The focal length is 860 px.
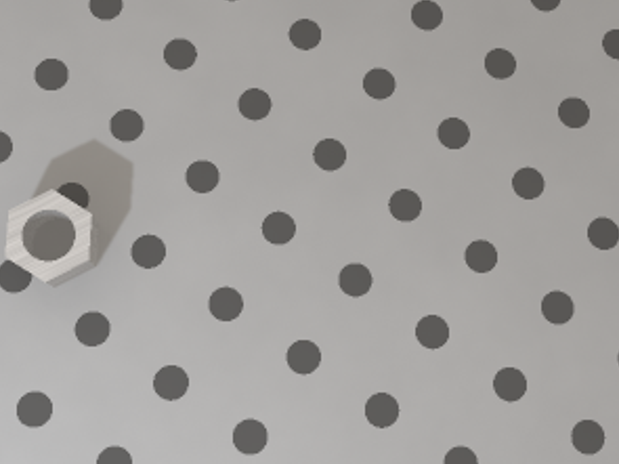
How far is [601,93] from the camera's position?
0.457m

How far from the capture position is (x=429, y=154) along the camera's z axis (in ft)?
1.457

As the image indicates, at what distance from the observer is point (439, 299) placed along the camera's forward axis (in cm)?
43.0

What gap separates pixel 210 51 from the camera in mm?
447

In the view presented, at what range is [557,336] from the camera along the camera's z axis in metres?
0.430

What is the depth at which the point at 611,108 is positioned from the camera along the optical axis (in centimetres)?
45.6

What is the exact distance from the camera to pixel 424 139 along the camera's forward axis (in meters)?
0.445
